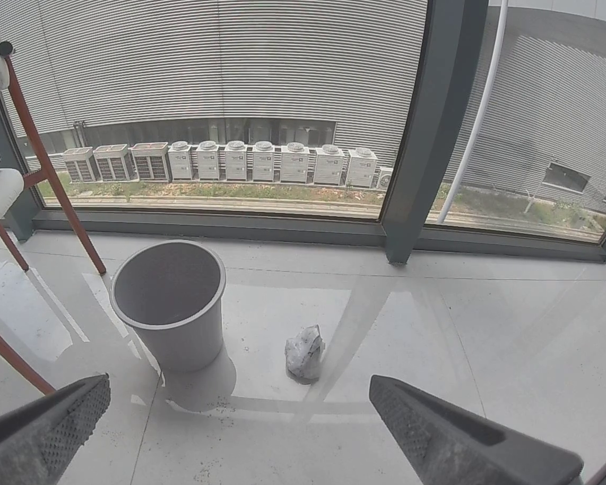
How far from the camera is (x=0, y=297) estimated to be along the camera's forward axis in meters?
0.533

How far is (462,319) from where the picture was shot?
2.455 feet

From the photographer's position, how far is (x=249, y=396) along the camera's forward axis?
1.736 ft

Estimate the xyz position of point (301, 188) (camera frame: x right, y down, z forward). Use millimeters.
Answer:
(-2, -162, 829)

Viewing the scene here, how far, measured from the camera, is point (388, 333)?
0.695 meters

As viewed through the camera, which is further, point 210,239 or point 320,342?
point 210,239

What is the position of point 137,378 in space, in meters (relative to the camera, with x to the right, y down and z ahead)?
(-0.358, 0.308, 0.501)

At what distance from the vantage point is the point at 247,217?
0.885m

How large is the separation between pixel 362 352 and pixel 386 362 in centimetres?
6.2

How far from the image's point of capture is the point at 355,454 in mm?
464

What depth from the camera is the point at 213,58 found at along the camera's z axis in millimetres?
589

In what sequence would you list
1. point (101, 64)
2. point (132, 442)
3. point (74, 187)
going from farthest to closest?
point (74, 187)
point (101, 64)
point (132, 442)

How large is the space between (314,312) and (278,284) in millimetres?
131

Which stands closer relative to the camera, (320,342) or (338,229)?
(320,342)

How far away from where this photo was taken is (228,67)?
0.610 metres

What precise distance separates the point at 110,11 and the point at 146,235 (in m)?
0.693

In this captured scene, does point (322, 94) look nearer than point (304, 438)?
No

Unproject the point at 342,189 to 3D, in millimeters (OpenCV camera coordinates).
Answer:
(121, -158, 843)

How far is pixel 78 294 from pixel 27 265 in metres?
0.291

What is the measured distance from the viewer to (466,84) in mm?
519

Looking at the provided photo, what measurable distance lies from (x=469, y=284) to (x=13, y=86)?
131.4 centimetres

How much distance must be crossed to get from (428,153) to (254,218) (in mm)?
539

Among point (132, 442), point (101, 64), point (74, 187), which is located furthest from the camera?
point (74, 187)
